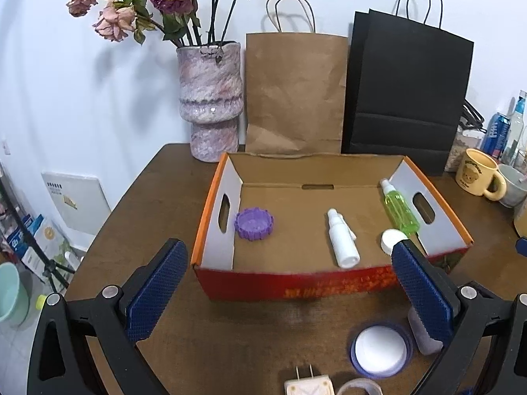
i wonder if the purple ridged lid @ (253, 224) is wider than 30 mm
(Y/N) Y
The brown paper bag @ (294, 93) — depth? 460 mm
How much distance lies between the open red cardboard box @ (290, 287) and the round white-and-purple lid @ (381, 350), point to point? 124 mm
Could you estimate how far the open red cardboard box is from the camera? 223 mm
